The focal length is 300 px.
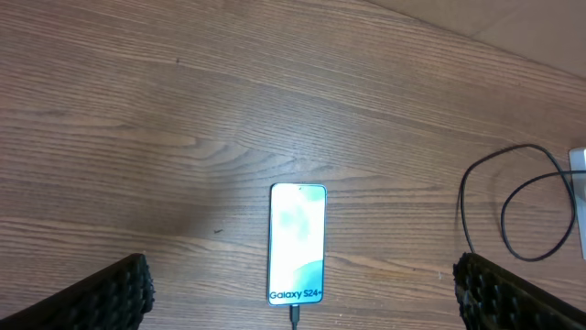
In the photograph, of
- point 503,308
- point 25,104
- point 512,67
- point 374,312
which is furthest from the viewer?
point 512,67

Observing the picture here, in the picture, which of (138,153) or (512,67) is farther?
(512,67)

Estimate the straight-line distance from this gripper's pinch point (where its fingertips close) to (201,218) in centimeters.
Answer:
29.8

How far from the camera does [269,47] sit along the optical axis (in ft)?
1.315

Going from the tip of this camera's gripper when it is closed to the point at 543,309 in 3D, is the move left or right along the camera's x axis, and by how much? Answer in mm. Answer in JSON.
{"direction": "right", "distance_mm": 57}

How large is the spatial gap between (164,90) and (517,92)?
572 mm

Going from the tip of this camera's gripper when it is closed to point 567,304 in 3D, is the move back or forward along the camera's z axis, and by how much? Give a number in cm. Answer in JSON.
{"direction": "back", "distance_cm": 3.0}

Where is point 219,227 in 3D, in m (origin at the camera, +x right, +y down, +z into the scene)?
(-0.094, 0.078, 0.374)

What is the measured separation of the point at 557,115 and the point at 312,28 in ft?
1.576

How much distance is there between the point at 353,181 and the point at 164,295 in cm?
28.5

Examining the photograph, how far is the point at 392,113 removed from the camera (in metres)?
0.446

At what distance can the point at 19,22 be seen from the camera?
328mm

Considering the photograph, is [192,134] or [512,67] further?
[512,67]

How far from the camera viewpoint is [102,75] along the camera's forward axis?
1.136 ft

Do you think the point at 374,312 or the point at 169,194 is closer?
the point at 169,194

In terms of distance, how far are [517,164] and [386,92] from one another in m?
0.277

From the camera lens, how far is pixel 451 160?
47.2 cm

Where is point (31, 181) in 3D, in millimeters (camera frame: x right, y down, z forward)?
(-289, 18, 324)

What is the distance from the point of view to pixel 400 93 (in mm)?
452

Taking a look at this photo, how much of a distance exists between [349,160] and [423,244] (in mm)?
176

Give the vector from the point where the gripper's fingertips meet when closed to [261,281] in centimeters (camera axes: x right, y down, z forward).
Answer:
(-4.1, 11.7, 29.0)

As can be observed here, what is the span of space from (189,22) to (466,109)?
0.437 metres

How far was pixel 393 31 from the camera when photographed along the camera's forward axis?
0.453 metres

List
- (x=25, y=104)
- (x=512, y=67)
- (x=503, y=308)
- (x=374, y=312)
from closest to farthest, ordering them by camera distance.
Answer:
1. (x=503, y=308)
2. (x=25, y=104)
3. (x=374, y=312)
4. (x=512, y=67)

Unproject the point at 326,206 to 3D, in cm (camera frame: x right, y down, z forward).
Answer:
(4.5, 5.7, 41.3)

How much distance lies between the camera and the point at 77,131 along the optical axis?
33.8 centimetres

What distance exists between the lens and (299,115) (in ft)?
1.339
